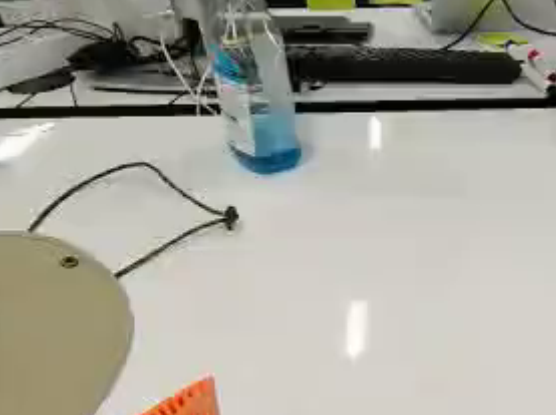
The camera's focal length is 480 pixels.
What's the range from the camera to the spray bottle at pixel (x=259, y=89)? Somewhere near 49.6 cm.
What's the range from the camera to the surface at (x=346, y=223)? Somewhere near 43.5 cm.
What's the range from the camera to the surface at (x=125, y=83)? Somewhere near 76.5 cm.
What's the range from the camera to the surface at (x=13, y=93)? Somewhere near 76.4 cm.
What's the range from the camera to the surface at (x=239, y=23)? Somewhere near 47.6 cm.
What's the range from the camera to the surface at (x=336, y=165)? Somewhere near 54.1 cm.
